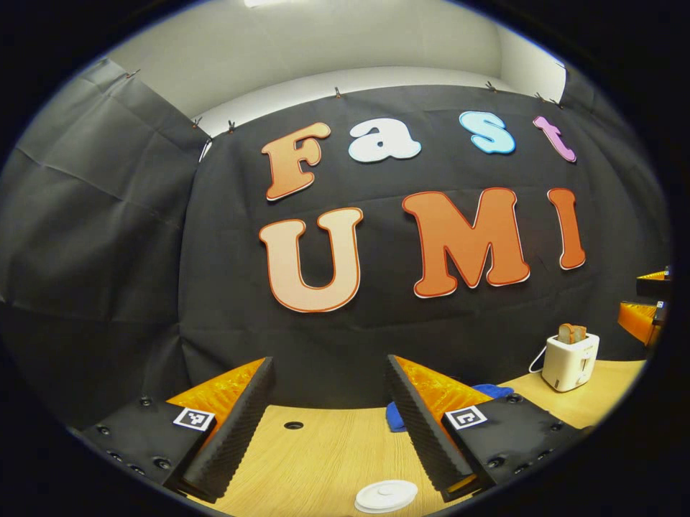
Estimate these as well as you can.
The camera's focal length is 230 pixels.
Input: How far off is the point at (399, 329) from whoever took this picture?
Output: 58.6 cm
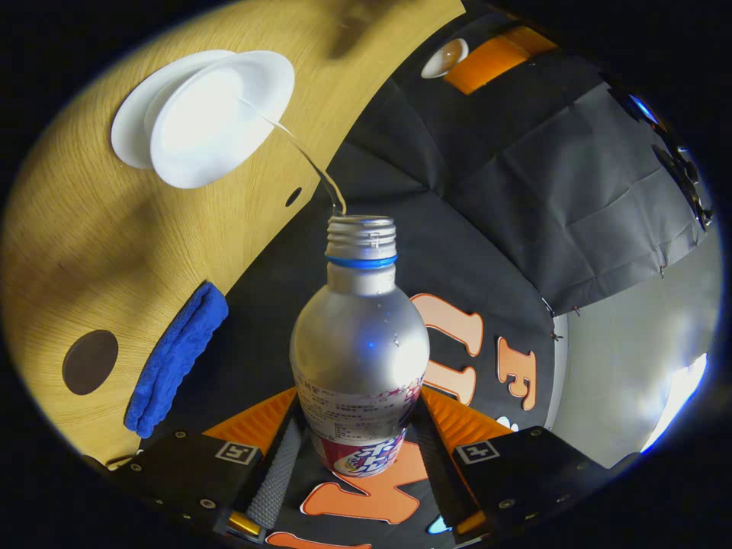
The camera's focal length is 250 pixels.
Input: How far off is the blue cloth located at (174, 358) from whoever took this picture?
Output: 24.2 cm
